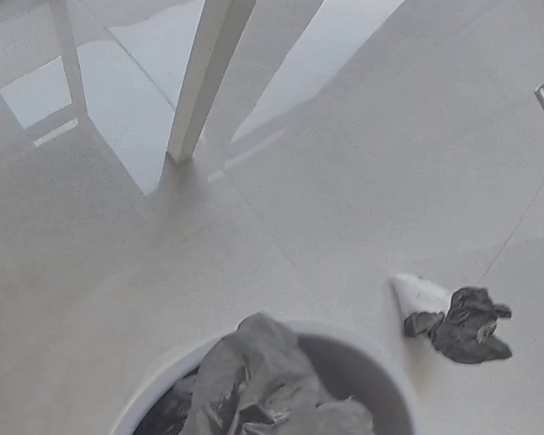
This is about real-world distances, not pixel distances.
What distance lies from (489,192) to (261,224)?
0.540 metres

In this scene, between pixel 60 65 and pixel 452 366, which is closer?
pixel 60 65

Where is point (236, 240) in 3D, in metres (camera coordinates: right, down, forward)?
(-0.045, 0.029, 0.448)

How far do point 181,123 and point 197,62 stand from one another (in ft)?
0.313

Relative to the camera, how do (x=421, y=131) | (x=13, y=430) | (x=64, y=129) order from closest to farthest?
(x=13, y=430), (x=64, y=129), (x=421, y=131)

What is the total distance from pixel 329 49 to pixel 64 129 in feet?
1.495

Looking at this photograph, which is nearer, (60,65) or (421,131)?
(60,65)

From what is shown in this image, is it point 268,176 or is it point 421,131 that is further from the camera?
point 421,131

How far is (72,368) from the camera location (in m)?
0.324

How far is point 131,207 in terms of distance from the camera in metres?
0.407

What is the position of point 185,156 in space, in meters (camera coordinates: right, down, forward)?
(-0.107, -0.081, 0.442)

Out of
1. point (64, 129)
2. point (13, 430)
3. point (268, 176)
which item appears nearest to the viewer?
point (13, 430)

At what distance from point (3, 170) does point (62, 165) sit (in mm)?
75

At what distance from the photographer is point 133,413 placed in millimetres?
144

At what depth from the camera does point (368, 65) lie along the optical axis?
0.647 meters

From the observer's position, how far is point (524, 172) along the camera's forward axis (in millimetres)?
801

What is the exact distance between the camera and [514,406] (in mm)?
599

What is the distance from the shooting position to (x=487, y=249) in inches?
25.83

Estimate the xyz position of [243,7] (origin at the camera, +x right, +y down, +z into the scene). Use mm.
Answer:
(-16, -149, 235)

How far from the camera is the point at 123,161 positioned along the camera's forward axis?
0.419 meters

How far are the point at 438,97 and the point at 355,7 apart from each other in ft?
0.803

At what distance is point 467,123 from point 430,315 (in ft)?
1.587

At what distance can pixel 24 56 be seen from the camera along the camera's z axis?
406 mm
